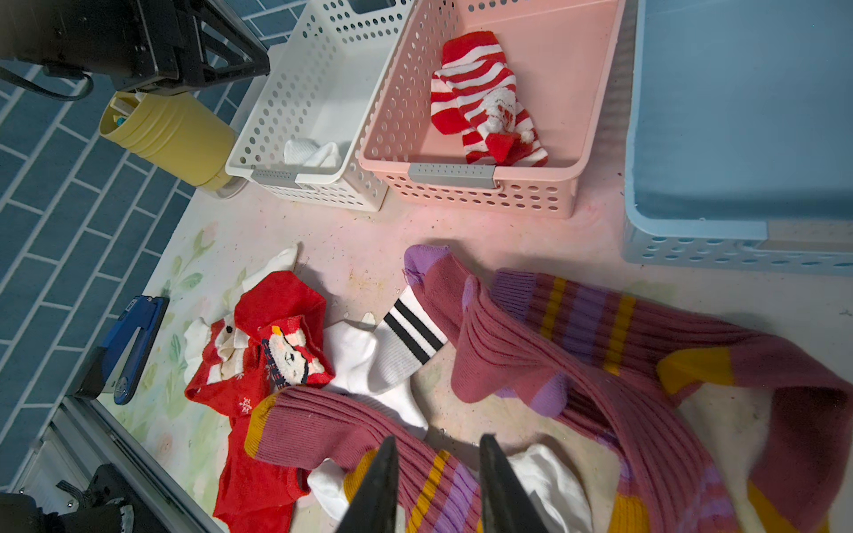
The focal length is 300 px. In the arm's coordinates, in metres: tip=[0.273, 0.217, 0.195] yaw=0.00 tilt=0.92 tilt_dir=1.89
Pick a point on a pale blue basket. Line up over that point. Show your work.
Pale blue basket: pixel (739, 158)
Spot straight below the gripper: (515, 423)
Error right in the image ≈ 0.203 m
Error up in the image ≈ 0.192 m
Image right, in the arm's axes = (cos(yaw), sin(yaw)) = (cos(0.00), sin(0.00)) = (1.000, 0.000)
Image up, in the arm's axes = (-sin(yaw), cos(yaw)) = (0.000, 1.000)
Move = error right · image right + error up · image up = 0.203 · (1.000, 0.000) + 0.192 · (0.000, 1.000) = (0.203, 0.192) m
Goal = tip + move = (0.273, 0.217) + (0.203, 0.192) = (0.476, 0.409) m
Distance to move = √(0.203² + 0.192²) = 0.279 m
Already lined up (within 0.02 m)? 0.279 ≥ 0.02, so no
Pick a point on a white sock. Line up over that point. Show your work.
White sock: pixel (351, 345)
Spot straight below the gripper: (515, 423)
Error right in the image ≈ -0.160 m
Error up in the image ≈ 0.068 m
Image right, in the arm's axes = (cos(yaw), sin(yaw)) = (cos(0.00), sin(0.00)) = (1.000, 0.000)
Image up, in the arm's axes = (-sin(yaw), cos(yaw)) = (0.000, 1.000)
Move = error right · image right + error up · image up = -0.160 · (1.000, 0.000) + 0.068 · (0.000, 1.000) = (-0.160, 0.068) m
Goal = tip + move = (0.273, 0.217) + (-0.160, 0.068) = (0.113, 0.285) m
Distance to move = √((-0.160)² + 0.068²) = 0.174 m
Already lined up (within 0.02 m)? 0.174 ≥ 0.02, so no
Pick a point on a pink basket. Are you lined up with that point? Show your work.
Pink basket: pixel (555, 36)
Spot straight below the gripper: (515, 423)
Error right in the image ≈ 0.091 m
Error up in the image ≈ 0.401 m
Image right, in the arm's axes = (cos(yaw), sin(yaw)) = (cos(0.00), sin(0.00)) = (1.000, 0.000)
Image up, in the arm's axes = (-sin(yaw), cos(yaw)) = (0.000, 1.000)
Move = error right · image right + error up · image up = 0.091 · (1.000, 0.000) + 0.401 · (0.000, 1.000) = (0.091, 0.401) m
Goal = tip + move = (0.273, 0.217) + (0.091, 0.401) = (0.364, 0.618) m
Distance to move = √(0.091² + 0.401²) = 0.411 m
Lined up (within 0.02 m)? 0.411 ≥ 0.02, so no
